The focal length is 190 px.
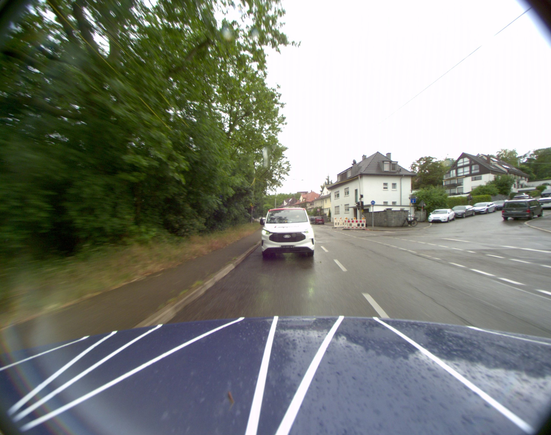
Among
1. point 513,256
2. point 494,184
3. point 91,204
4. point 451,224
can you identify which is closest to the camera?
point 91,204

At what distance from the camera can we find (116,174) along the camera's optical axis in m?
5.94

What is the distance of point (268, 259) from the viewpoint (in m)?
7.47

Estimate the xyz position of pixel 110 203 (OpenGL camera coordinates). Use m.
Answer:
(-4.91, 0.47, -5.72)

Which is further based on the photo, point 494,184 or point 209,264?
point 494,184

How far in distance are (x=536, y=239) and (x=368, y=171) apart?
20.7 m

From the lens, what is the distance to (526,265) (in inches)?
223

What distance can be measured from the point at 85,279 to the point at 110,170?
274cm

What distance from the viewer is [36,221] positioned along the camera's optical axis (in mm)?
4095

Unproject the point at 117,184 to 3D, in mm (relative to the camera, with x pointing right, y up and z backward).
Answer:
(-4211, 918, -5129)

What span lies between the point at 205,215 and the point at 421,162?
285ft

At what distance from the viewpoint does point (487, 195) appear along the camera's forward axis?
110ft

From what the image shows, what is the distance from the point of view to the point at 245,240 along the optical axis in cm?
1244

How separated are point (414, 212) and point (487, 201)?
18626 millimetres

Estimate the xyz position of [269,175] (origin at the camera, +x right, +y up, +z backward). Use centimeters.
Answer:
(-124, 780, -3462)

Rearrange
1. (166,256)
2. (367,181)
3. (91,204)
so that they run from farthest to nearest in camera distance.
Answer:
(367,181) → (166,256) → (91,204)

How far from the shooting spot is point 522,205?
62.7 ft

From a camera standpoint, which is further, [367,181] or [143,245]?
[367,181]

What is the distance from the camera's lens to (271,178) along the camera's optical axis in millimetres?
33804

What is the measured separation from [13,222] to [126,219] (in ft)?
7.74

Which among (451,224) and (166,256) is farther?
(451,224)

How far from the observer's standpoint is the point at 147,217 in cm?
682

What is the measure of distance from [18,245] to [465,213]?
36.3 m
